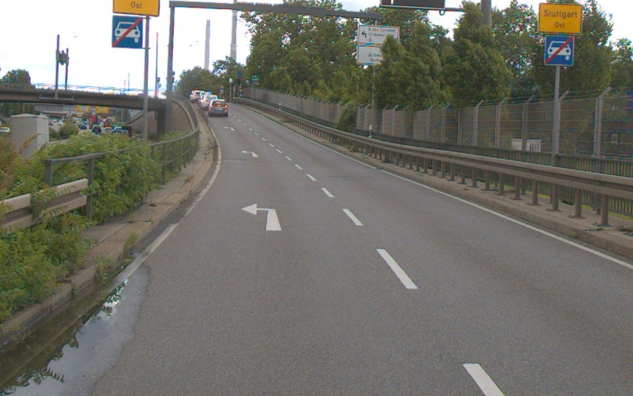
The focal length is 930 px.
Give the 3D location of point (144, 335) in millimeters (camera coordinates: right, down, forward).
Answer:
(-1330, 1005, 7268)

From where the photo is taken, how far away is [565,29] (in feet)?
63.2

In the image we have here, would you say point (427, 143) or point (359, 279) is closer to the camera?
point (359, 279)

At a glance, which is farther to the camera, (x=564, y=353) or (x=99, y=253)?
(x=99, y=253)

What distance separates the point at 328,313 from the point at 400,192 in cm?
1539

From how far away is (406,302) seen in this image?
881 cm

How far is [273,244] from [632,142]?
7322mm

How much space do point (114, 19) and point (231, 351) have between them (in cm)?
1219

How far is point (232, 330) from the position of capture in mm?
7450

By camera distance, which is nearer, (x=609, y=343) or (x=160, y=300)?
(x=609, y=343)

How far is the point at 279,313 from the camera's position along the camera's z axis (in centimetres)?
825

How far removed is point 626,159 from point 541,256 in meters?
5.43

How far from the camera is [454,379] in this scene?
6.16m

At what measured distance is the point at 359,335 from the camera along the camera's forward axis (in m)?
7.26

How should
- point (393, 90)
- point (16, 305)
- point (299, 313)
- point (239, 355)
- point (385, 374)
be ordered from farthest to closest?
point (393, 90) > point (299, 313) > point (16, 305) > point (239, 355) > point (385, 374)

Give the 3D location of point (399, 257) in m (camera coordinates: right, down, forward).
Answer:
(1.04, 0.71, 11.73)

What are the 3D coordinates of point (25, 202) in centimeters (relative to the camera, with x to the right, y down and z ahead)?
(-275, 3, 881)

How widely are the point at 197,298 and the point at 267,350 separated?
2.03m

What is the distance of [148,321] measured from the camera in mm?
7798

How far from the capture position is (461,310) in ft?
27.6

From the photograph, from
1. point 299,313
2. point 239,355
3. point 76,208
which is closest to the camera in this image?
point 239,355

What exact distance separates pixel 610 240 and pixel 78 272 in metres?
7.67

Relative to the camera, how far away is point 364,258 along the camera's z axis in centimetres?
1161
